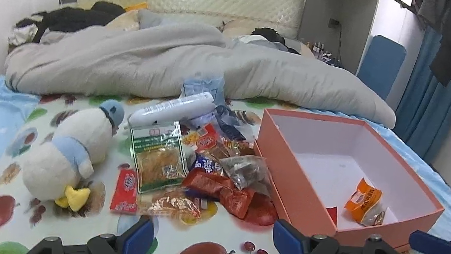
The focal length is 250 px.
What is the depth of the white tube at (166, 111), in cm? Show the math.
Physical size ≈ 21.7 cm
Opposite edges: (128, 121), (213, 101)
Size in the image = √((213 − 128)² + (121 − 101)²) = 87 px
Depth = focal length × physical size / size in the image = 250 × 21.7 / 87 = 62.4 cm
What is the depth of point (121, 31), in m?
0.923
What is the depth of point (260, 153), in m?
0.549
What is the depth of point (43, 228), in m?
0.343
